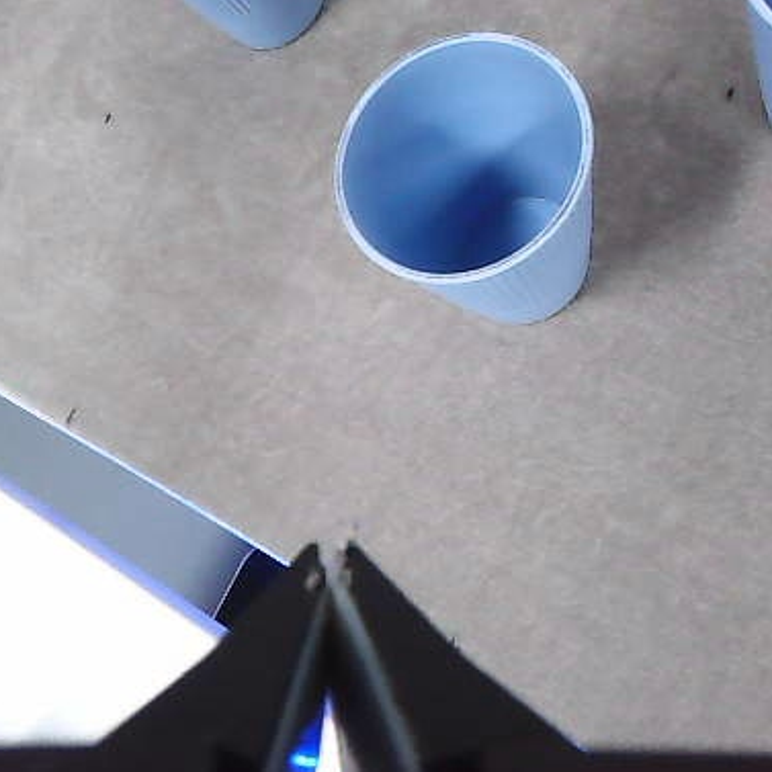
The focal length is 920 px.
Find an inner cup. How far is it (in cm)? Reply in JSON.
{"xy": [463, 156], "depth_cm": 34.2}
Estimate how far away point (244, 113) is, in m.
0.458
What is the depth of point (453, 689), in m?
0.090
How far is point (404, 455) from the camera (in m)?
0.394
